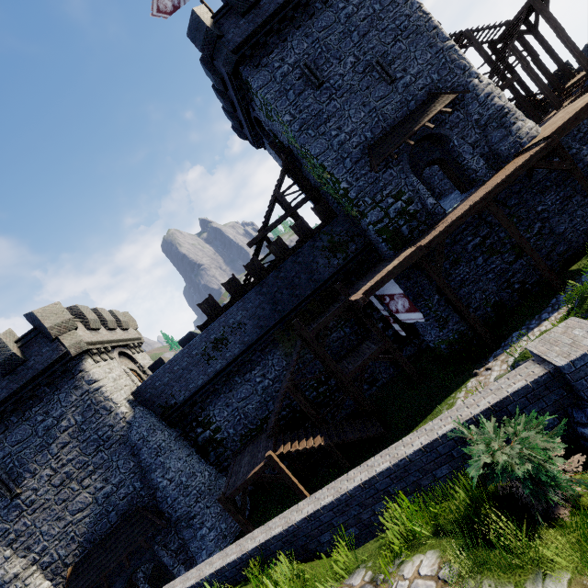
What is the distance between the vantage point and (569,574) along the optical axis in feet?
9.71

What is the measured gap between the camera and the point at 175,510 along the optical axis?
53.2 feet

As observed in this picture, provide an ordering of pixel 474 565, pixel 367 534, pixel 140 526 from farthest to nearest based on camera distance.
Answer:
pixel 140 526, pixel 367 534, pixel 474 565

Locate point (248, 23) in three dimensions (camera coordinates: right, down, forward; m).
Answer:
(-2.46, -14.65, 15.92)

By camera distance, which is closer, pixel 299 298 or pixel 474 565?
pixel 474 565

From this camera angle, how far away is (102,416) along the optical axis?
1662cm

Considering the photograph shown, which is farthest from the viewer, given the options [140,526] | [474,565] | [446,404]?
[140,526]

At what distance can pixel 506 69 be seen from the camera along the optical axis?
1994 cm

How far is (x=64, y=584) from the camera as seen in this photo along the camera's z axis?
15453mm

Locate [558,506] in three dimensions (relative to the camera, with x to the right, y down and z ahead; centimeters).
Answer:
(339, 273, 377)

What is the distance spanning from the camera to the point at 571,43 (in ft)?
59.2

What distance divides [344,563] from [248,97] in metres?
22.0

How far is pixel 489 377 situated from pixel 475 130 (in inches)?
522

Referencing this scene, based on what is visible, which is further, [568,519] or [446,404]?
[446,404]

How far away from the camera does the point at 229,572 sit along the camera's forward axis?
280 inches

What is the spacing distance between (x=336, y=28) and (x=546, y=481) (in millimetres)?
21132

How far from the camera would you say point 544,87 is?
18672mm

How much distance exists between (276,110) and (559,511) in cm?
1880

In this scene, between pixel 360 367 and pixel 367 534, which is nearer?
pixel 367 534

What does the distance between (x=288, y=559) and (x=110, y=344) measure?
1913 cm

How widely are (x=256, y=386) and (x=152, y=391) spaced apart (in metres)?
6.47

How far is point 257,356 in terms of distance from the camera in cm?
1916

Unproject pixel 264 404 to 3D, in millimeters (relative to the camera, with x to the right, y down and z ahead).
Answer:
(-1947, 7219, 19172)
